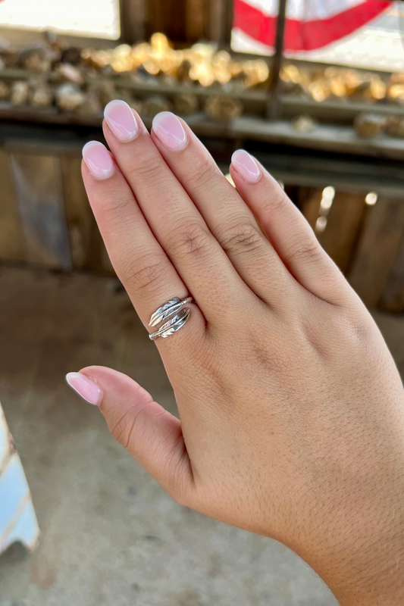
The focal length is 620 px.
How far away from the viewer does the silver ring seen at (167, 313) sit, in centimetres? Looks like 21.1 cm.
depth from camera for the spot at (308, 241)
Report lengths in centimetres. Its depth is about 22.7 cm.
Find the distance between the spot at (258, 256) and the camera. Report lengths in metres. Its depth is about 0.219 m.
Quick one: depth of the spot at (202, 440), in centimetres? 20.5 cm, roughly.
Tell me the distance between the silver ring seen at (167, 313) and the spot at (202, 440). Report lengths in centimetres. Estimated: 4.4 cm.
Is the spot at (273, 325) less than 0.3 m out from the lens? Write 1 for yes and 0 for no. 1
